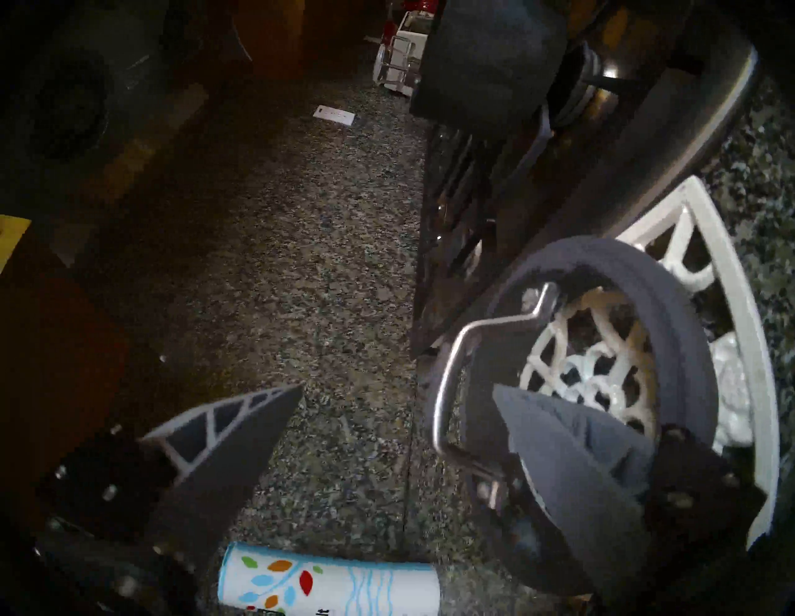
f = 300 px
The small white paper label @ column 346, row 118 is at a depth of 83.6 centimeters.
